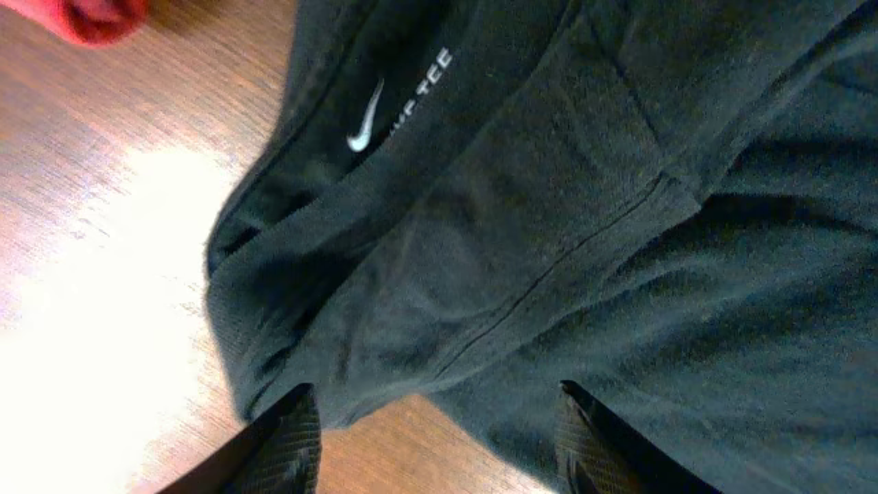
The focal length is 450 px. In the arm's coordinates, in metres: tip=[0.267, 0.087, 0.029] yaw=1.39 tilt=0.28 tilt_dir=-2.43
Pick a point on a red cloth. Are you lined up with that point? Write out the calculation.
Red cloth: at (92, 22)
Spot straight below the gripper: (456, 353)
Gap right in the picture ≈ -0.094 m
Gap up in the picture ≈ 0.081 m
Picture right, in the arm's axes = (cos(yaw), sin(yaw)) = (cos(1.39), sin(1.39)) = (0.180, 0.984)
Picture up, in the arm's axes = (-sin(yaw), cos(yaw)) = (-0.984, 0.180)
Move = gap right × picture right + gap up × picture up = -0.094 × (0.180, 0.984) + 0.081 × (-0.984, 0.180) = (-0.097, -0.078) m
New position = tip + move = (0.267, 0.087) + (-0.097, -0.078) = (0.170, 0.009) m
Length of the move = √((-0.097)² + (-0.078)²) = 0.124 m
Lined up (within 0.02 m)? 0.124 ≥ 0.02, so no
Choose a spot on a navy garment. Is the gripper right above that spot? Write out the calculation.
Navy garment: at (598, 228)
Spot straight below the gripper: (456, 353)
Gap right in the picture ≈ 0.031 m
Gap up in the picture ≈ 0.036 m
Picture right, in the arm's axes = (cos(yaw), sin(yaw)) = (cos(1.39), sin(1.39)) = (0.180, 0.984)
Picture up, in the arm's axes = (-sin(yaw), cos(yaw)) = (-0.984, 0.180)
Move = gap right × picture right + gap up × picture up = 0.031 × (0.180, 0.984) + 0.036 × (-0.984, 0.180) = (-0.030, 0.037) m
New position = tip + move = (0.267, 0.087) + (-0.030, 0.037) = (0.237, 0.124) m
Length of the move = √((-0.030)² + 0.037²) = 0.048 m
Lined up (within 0.02 m)? 0.048 ≥ 0.02, so no
